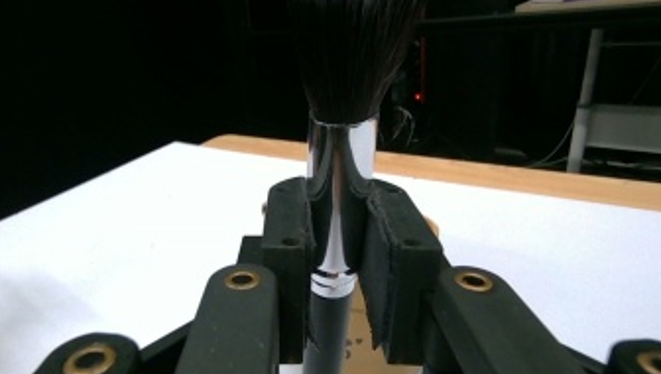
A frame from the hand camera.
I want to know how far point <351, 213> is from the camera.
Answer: 9.2 cm.
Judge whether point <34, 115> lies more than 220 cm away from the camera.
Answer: Nope.
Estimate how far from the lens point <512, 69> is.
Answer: 162.6 cm.
